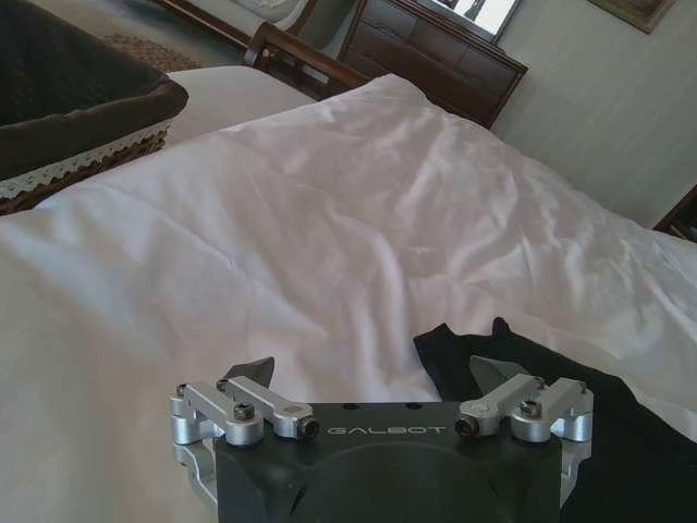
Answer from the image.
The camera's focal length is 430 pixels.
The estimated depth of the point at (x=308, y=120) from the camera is 0.682 metres.
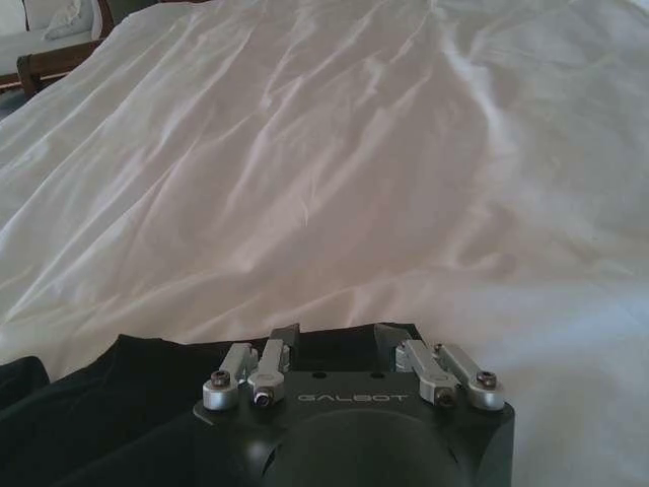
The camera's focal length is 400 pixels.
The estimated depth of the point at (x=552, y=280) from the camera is 0.268 metres.
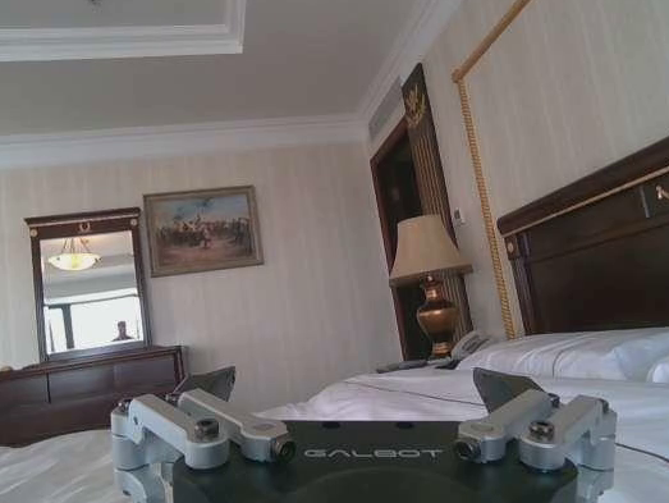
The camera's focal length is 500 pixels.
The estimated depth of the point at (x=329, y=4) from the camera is 2.650 metres.
